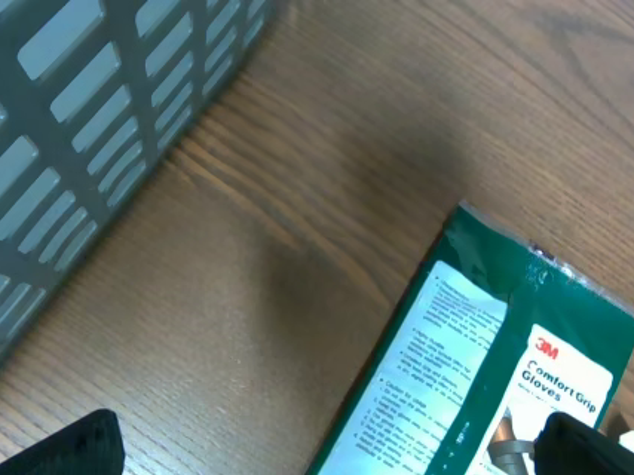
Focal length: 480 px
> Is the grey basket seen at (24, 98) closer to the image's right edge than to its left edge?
no
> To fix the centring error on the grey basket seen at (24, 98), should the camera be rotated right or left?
left
